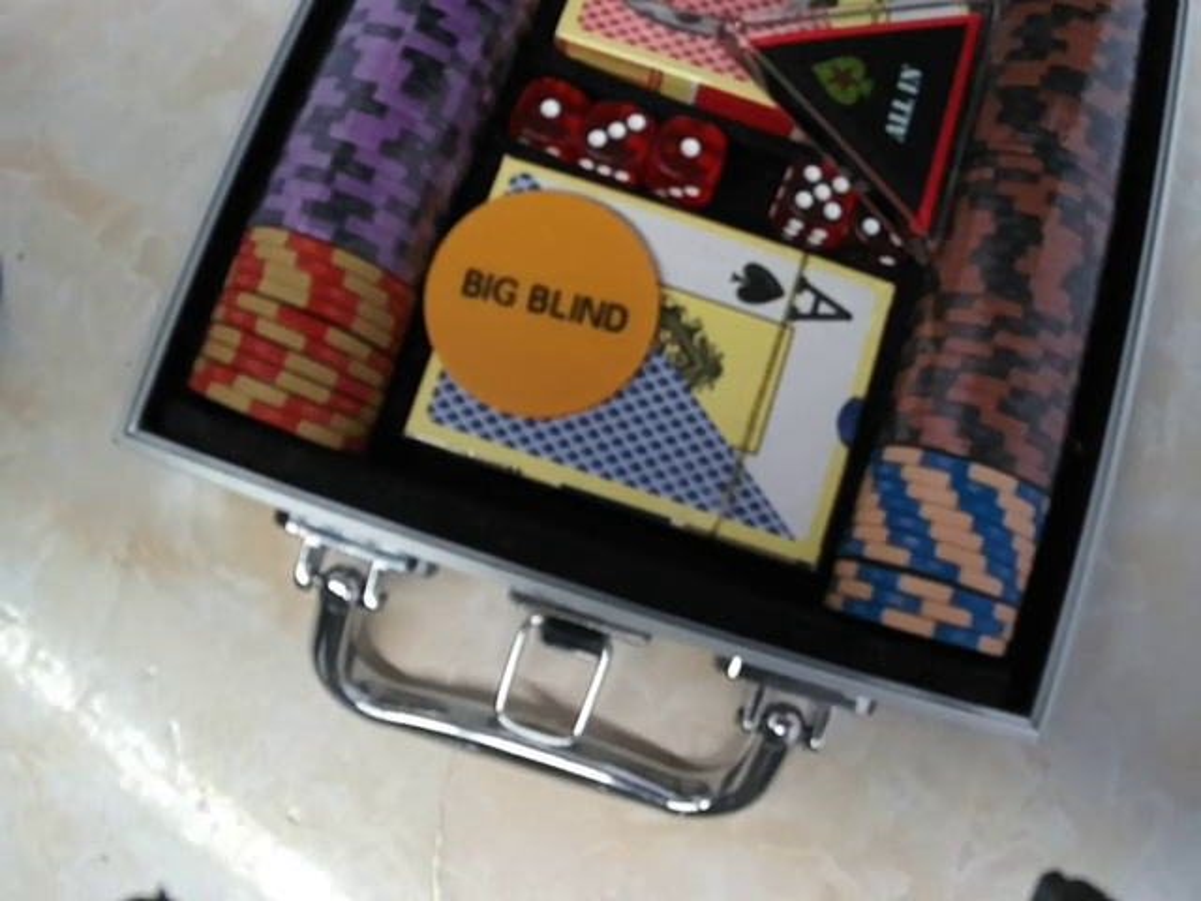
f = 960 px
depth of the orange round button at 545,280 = 19.6 cm
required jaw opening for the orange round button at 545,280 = 4.8 cm
